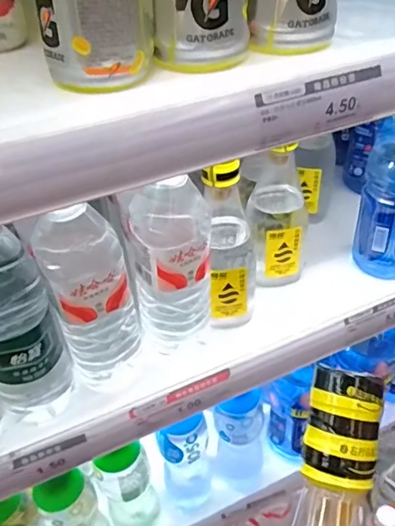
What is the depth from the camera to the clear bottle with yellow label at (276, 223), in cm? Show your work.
Edge pixels: (269, 151), (289, 284)
Physical span across the line of sight ~ 14.5 cm
Span in the image = sqrt((289 - 269)**2 + (284 - 151)**2) = 134 px
Focal length ~ 520 px
Distance = focal length * physical span / span in the image = 520 * 14.5 / 134 = 56.3 cm
